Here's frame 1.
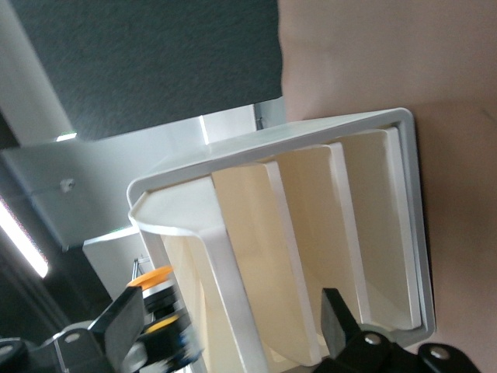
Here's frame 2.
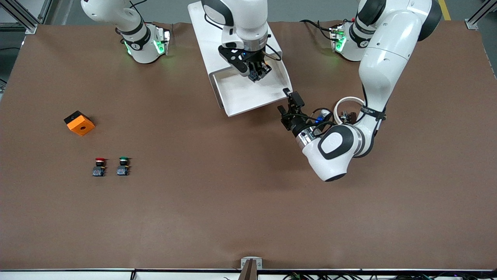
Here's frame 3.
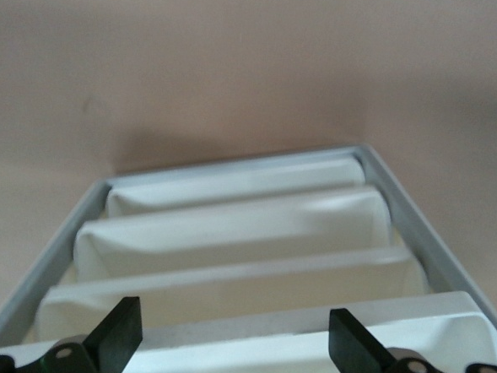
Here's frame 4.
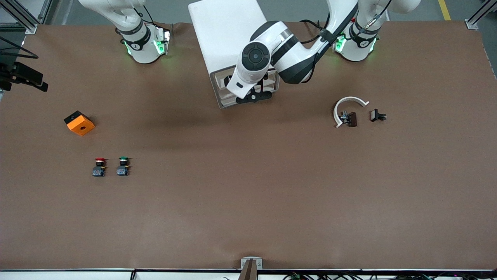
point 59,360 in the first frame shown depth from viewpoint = 3.7 inches
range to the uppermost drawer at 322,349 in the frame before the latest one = 6.5 inches
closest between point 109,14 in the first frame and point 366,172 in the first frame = point 366,172 in the first frame
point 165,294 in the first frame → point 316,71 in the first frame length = 17.4 inches
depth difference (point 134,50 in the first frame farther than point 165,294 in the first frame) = 82.4 inches
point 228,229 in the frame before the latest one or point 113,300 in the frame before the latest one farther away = point 228,229 in the frame before the latest one
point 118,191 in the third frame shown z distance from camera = 13.1 inches
